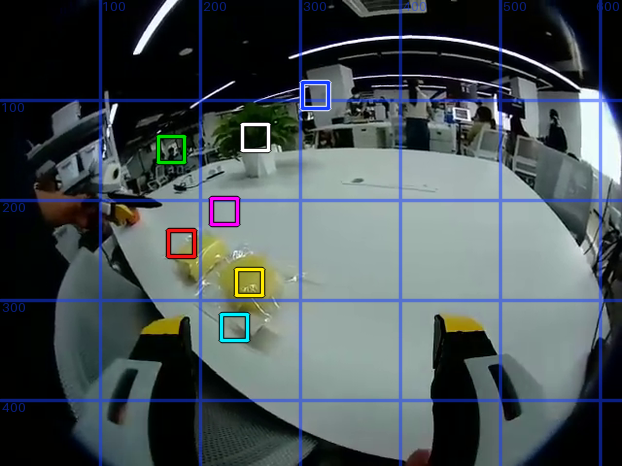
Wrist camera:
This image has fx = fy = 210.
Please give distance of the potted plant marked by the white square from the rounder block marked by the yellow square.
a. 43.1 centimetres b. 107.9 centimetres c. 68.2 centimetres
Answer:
c
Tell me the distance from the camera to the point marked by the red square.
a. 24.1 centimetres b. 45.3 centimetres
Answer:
b
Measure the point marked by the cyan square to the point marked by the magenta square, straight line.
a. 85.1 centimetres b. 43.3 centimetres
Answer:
b
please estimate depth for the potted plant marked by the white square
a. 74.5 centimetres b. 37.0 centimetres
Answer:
a
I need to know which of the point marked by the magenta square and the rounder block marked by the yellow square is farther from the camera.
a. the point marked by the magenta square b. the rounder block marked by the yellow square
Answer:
a
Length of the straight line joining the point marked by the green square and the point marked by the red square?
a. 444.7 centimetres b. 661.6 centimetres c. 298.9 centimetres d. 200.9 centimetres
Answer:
b
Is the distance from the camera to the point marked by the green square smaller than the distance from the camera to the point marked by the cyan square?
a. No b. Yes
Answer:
a
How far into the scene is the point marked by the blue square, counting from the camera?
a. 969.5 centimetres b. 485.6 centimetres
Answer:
b
